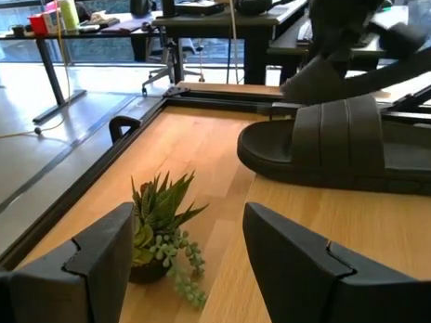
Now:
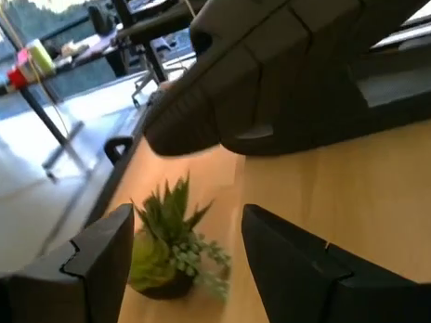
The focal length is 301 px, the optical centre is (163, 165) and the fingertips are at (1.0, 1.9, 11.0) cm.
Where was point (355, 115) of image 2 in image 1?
[370, 171]
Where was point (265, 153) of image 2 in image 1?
[275, 178]
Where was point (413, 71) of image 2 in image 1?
out of view
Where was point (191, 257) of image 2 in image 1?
[171, 250]
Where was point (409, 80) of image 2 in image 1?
[426, 156]
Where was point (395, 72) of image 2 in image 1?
[414, 146]
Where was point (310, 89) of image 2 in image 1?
[340, 134]
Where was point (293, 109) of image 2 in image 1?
[317, 147]
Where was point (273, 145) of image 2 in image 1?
[286, 172]
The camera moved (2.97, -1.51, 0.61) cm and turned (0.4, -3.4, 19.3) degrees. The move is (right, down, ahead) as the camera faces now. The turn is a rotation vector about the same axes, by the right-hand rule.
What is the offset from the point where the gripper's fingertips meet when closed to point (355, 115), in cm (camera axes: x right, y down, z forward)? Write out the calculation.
Match in image 1: (370, 171)
Lens distortion: small
Corrected for the turn = (370, 171) rotated by (-0.4, 3.4, -19.3) degrees = (387, 99)
Disparity in x = 387 − 355 = 32 px
Pixels from centre = 387 − 163 = 224 px
Depth = (focal length × move right − pixels from centre × move ahead) / disparity = (301 × 2.97 − 224 × 0.61) / 32 = (893.97 − 136.64) / 32 = 757.33 / 32 = 23.7 cm
Right of the camera ≈ 15.3 cm
Down from the camera ≈ -4.0 cm
Offset = (right, down, depth) − fingertips = (15.3, -4.0, 23.7) − (1.0, 1.9, 11.0) = (14.3, -5.9, 12.7) cm
Between the fingers? no
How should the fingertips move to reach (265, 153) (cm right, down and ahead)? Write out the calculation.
Match in image 1: (275, 178)
Lens distortion: small
Corrected for the turn = (275, 178) rotated by (-0.4, 3.4, -19.3) degrees = (294, 139)
Disparity in x = 294 − 265 = 29 px
Pixels from centre = 294 − 163 = 131 px
Depth = (focal length × move right − pixels from centre × move ahead) / disparity = (301 × 2.97 − 131 × 0.61) / 29 = (893.97 − 79.91) / 29 = 814.06 / 29 = 28.1 cm
Right of the camera = (x − centre x) × depth / focal length = (265 − 163) × 28.1 / 301 = 9.5 cm
Down from the camera = (y − centre y) × depth / focal length = (153 − 165) × 28.1 / 301 = -1.1 cm
Offset = (right, down, depth) − fingertips = (9.5, -1.1, 28.1) − (1.0, 1.9, 11.0) = (8.5, -3.0, 17.1) cm
Between the fingers? no
